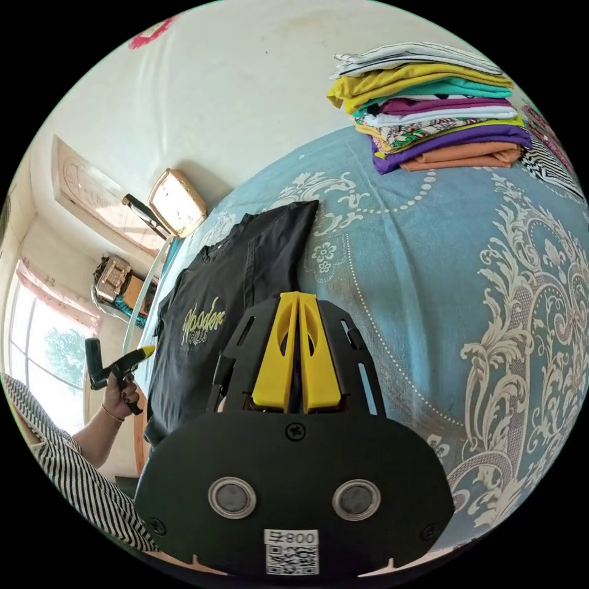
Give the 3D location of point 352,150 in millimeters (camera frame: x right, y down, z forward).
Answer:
(136, -340, 291)

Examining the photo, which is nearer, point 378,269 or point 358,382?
point 358,382

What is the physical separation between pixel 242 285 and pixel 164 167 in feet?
2.77

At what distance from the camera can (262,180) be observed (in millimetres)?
496

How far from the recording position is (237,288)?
0.28m

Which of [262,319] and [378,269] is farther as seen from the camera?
[378,269]

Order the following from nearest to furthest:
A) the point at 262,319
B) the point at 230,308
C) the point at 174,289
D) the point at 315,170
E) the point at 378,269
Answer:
the point at 262,319
the point at 378,269
the point at 230,308
the point at 315,170
the point at 174,289

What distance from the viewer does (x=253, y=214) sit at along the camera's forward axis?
1.299 feet

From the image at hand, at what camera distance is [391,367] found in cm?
12.0

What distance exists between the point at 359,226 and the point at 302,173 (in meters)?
0.27

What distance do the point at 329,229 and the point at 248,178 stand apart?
0.63m

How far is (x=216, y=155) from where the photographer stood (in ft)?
1.69

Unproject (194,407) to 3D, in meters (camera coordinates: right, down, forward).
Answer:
(-0.168, 0.185, 0.230)

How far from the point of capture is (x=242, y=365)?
0.07 metres

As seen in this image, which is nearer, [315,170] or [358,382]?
[358,382]

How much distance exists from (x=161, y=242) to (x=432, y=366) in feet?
5.67

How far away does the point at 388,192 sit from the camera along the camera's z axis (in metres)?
0.20

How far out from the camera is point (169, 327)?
426 mm

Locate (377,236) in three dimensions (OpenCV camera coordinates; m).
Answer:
(0.098, -0.073, 0.179)

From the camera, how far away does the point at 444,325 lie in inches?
4.19

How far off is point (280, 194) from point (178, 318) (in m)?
0.41

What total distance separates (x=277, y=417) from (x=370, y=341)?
0.381 feet

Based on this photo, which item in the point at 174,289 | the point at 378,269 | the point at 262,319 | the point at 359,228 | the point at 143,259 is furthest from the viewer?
the point at 143,259
